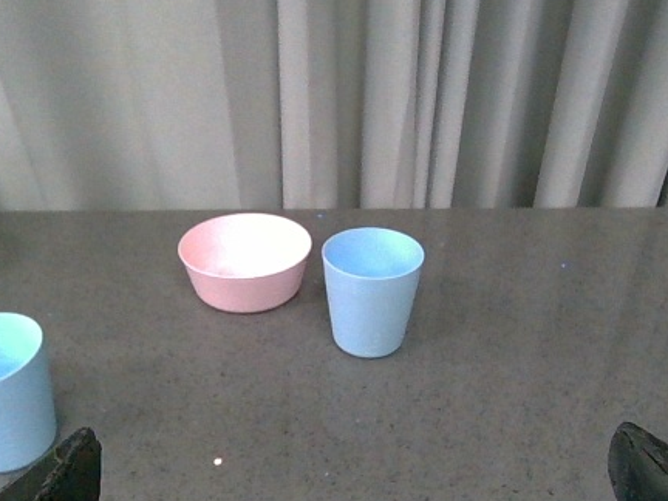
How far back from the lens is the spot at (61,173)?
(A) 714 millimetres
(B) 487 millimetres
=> A
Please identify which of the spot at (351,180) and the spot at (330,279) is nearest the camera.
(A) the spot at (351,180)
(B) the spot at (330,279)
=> B
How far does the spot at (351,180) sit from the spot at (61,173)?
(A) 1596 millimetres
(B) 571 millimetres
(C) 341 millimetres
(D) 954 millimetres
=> C
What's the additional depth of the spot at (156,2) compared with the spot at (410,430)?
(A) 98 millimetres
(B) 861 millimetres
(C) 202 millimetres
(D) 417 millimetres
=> C
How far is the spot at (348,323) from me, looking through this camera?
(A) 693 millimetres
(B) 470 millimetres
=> B
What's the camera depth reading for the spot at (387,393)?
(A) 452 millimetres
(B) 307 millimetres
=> A
